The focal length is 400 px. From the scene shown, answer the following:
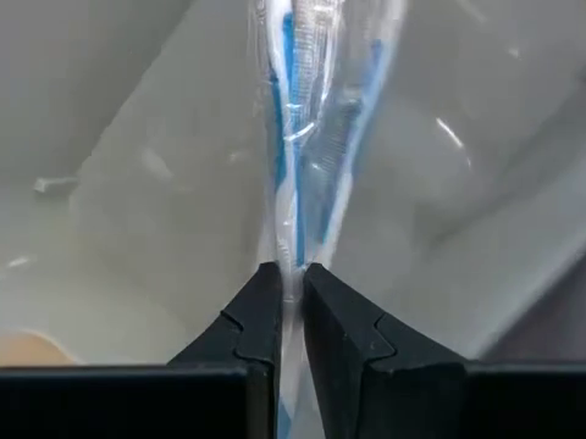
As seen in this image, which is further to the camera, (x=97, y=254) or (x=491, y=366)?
(x=97, y=254)

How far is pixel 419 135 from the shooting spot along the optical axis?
14.3 cm

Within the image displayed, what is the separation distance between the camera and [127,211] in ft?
0.49

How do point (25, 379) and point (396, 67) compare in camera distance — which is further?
point (396, 67)

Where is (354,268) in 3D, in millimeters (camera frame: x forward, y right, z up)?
(151, 23, -18)

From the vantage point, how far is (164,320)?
0.505ft

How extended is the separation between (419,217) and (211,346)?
0.345ft

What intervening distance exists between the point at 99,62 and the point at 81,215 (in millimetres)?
60

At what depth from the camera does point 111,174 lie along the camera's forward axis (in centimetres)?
14.9

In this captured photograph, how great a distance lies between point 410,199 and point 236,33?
0.281 ft

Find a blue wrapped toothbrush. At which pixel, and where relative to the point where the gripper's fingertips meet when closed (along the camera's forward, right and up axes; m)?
[293, 145], offset (-0.004, -0.002, 0.037)

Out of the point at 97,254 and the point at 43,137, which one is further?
the point at 97,254

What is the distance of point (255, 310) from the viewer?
77mm

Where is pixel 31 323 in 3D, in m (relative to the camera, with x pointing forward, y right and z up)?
(0.108, -0.075, -0.030)

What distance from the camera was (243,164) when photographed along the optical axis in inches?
5.76

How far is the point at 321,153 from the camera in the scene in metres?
0.11

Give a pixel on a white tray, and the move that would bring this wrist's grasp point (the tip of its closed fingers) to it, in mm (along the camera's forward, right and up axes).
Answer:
(56, 159), offset (22, -84, 38)

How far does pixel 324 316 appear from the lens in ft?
0.28
